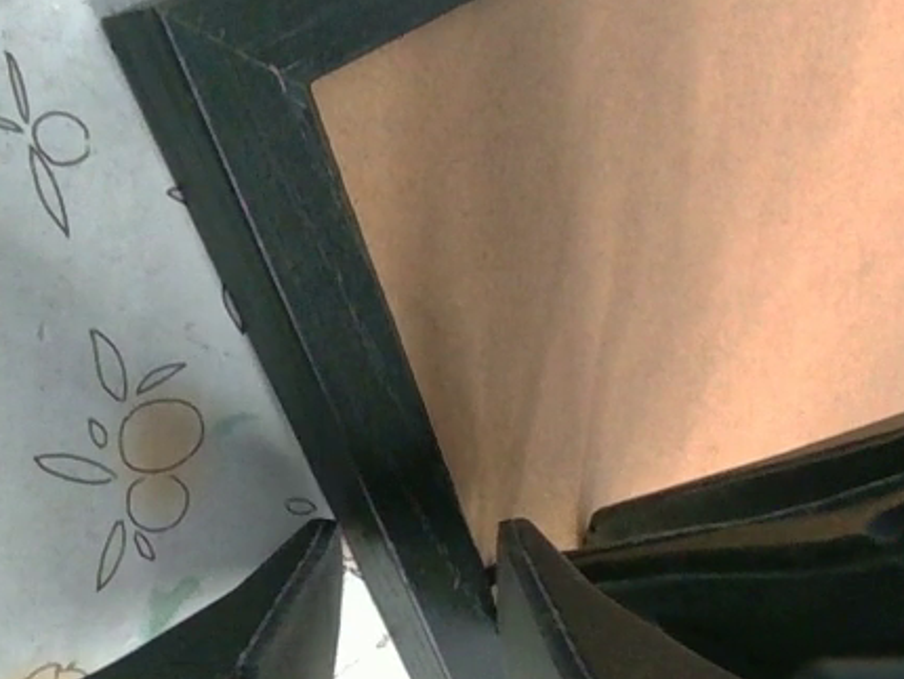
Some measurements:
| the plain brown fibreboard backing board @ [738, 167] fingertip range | 10.9 centimetres |
